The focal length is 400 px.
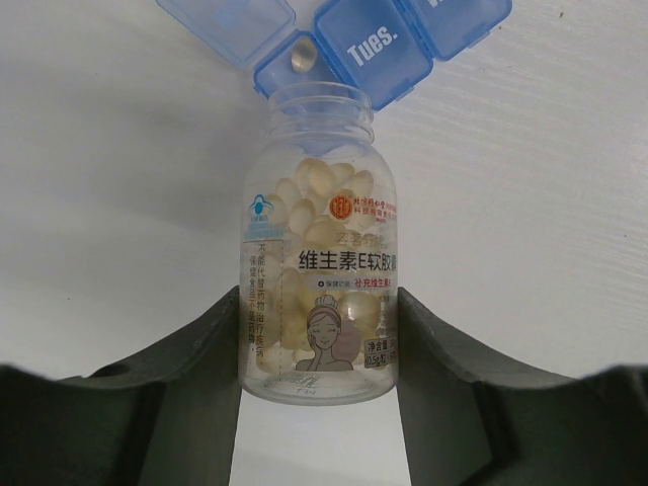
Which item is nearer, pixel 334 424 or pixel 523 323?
pixel 523 323

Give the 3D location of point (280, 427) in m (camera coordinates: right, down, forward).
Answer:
(-0.033, 0.129, 0.279)

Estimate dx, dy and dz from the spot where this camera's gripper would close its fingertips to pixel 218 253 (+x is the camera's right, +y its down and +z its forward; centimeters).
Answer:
(-5.6, -1.4, 5.8)

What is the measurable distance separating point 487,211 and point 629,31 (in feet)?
0.270

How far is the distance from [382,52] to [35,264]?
21.8 cm

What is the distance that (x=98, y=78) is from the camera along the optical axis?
0.168 m

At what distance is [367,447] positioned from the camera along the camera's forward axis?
11.14 inches

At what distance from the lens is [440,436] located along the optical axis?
8.1cm

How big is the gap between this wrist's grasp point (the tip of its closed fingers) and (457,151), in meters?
0.085

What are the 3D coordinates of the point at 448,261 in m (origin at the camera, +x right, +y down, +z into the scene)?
(0.061, 0.008, 0.199)

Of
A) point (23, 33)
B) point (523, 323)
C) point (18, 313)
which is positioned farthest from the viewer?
point (18, 313)

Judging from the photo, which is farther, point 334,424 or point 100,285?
point 334,424

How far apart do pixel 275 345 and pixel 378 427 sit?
197mm

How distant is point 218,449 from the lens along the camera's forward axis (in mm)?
97

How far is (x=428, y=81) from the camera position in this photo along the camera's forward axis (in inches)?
6.21

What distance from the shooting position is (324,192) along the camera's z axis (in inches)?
4.35

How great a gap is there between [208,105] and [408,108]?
8.5 centimetres

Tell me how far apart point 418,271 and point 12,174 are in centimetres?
20.9

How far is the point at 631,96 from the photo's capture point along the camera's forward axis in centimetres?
15.5

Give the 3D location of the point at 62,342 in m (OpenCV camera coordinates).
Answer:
(-0.171, 0.062, 0.253)

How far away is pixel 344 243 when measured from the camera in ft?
0.358

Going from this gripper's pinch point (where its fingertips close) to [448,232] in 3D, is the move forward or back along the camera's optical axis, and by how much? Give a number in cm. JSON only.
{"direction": "forward", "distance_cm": 4.2}

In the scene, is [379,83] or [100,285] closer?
[379,83]

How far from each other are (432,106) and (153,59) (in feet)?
0.384

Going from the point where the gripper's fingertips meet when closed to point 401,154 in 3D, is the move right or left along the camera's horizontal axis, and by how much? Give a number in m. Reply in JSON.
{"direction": "right", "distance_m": 0.034}

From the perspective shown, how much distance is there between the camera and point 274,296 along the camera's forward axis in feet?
0.357

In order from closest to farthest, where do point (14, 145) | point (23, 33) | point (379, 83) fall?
point (379, 83) → point (23, 33) → point (14, 145)
